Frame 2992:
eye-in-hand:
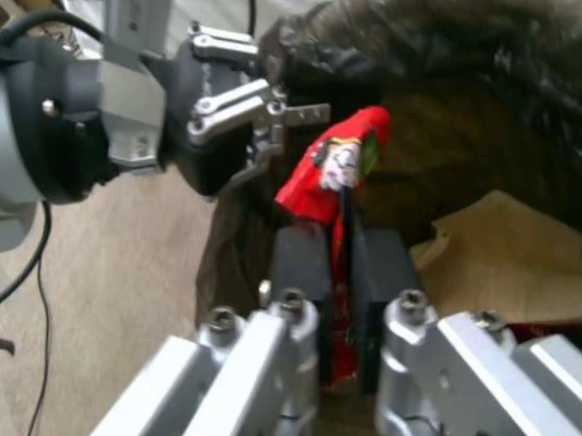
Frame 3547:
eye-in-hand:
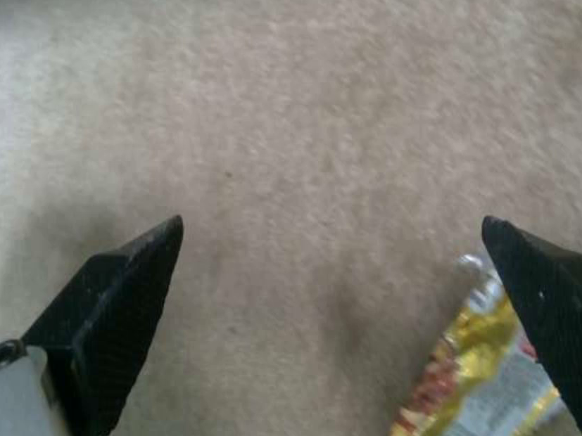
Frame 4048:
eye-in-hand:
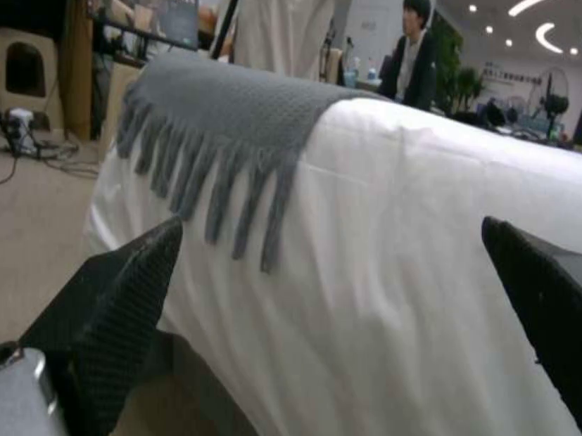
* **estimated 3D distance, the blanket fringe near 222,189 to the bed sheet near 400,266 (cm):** 20.3
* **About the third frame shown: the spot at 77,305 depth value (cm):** 8.0
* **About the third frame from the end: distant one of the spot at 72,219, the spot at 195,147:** spot at 72,219
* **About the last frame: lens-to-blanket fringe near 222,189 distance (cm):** 38.0
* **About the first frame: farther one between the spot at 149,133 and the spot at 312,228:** spot at 149,133
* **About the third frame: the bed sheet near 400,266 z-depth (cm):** 27.1
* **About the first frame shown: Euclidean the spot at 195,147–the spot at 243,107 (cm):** 3.7
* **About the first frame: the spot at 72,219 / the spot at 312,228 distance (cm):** 120.9
